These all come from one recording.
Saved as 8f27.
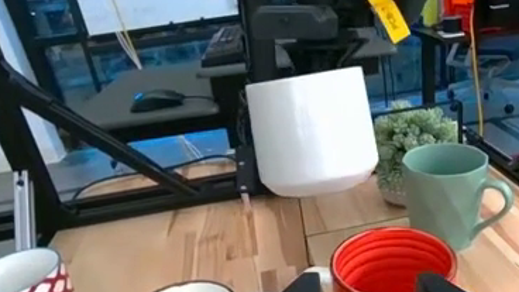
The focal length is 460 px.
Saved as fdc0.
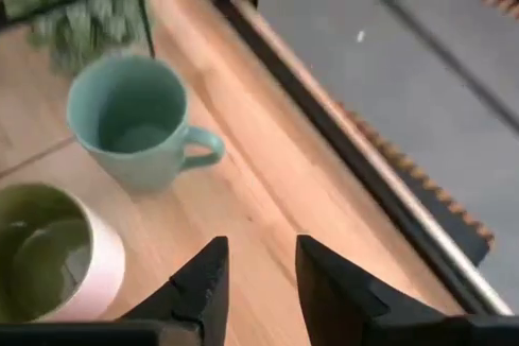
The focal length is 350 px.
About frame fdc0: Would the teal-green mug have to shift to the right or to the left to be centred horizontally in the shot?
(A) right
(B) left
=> A
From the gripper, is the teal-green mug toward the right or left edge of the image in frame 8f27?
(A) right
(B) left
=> A
